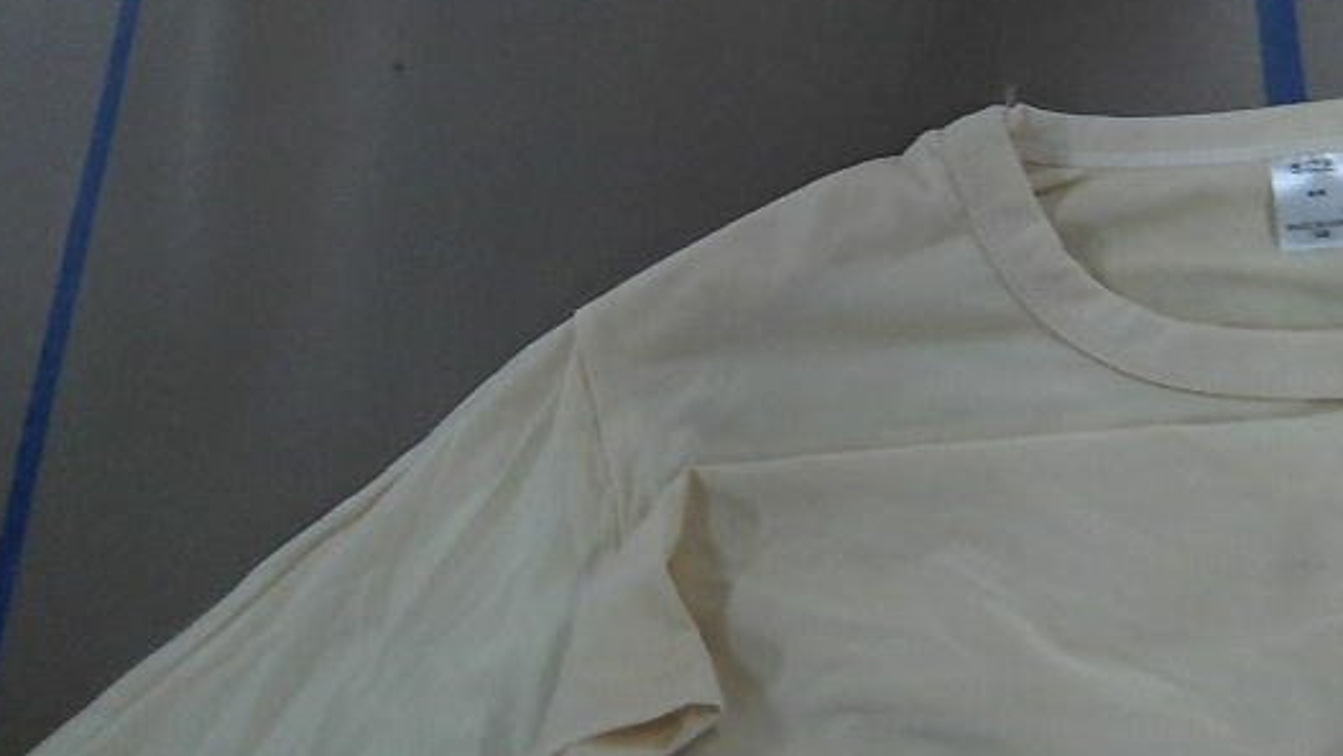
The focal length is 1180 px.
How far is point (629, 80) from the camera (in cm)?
37.8
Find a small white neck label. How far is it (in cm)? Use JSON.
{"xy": [1316, 195], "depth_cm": 30.8}
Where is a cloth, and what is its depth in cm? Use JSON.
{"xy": [986, 504], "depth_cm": 30.6}
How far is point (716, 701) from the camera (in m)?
0.297
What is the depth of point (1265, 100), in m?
0.322
